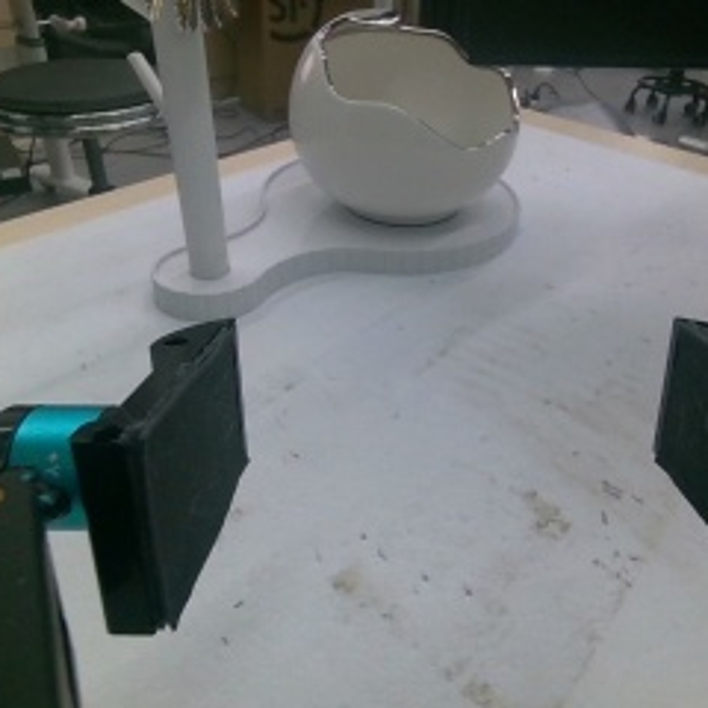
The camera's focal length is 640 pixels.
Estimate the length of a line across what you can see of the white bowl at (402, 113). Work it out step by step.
Physical size ≈ 12.5 cm
Edges: (293, 89), (509, 160)
Size in pixels = sqrt((509 - 293)^2 + (160 - 89)^2) = 227 px
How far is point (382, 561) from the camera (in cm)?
21.1
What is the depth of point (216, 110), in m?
2.586
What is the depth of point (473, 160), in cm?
34.0
